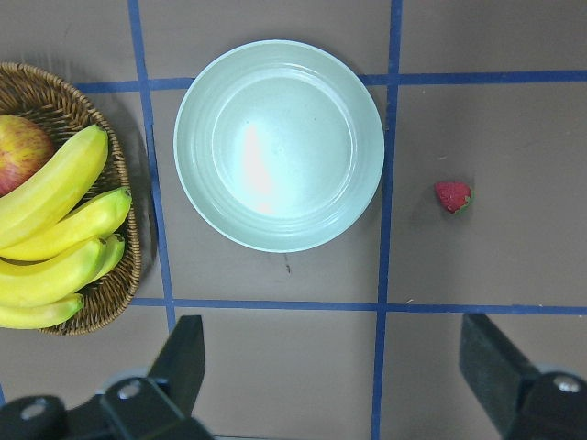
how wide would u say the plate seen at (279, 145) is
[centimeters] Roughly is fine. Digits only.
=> 20
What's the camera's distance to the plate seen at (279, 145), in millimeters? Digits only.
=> 419
